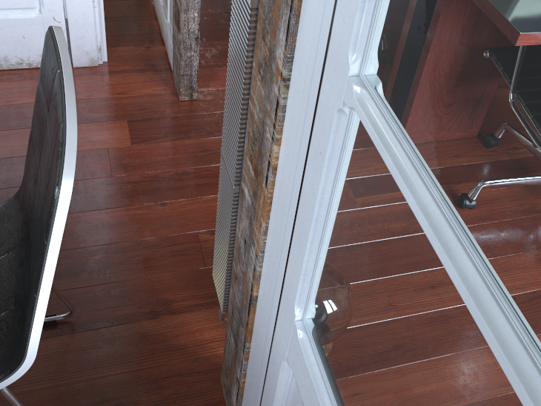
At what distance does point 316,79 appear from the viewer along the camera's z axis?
0.78 m

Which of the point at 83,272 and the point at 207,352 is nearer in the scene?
the point at 207,352

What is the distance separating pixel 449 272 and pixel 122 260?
5.08 ft

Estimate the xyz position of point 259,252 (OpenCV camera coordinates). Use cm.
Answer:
(-2, 8, 114)

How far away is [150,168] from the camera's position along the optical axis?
2.25 meters

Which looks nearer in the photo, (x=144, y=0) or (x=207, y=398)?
(x=207, y=398)

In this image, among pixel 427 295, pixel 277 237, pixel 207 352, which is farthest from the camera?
pixel 207 352

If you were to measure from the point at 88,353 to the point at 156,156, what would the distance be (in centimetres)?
77

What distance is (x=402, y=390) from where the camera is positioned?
0.69 m

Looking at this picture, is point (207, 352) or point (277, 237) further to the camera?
point (207, 352)

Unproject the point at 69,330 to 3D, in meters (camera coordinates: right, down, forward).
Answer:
(-0.53, 0.33, 1.79)

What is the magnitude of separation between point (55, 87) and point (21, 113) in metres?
1.42

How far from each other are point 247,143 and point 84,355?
2.96ft

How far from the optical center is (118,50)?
2706 millimetres

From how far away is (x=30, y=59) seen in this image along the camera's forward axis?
8.30ft

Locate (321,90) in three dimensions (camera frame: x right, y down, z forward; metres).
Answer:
(0.06, -0.13, 0.77)

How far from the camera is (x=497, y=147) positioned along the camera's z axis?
1.54 ft

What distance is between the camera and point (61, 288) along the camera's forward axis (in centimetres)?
188

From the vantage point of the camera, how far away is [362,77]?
2.25 feet

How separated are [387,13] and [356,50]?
0.07 m

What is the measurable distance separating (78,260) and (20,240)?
24.3 inches

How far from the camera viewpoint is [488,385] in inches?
20.8

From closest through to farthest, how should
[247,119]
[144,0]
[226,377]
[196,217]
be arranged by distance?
[247,119] < [226,377] < [196,217] < [144,0]
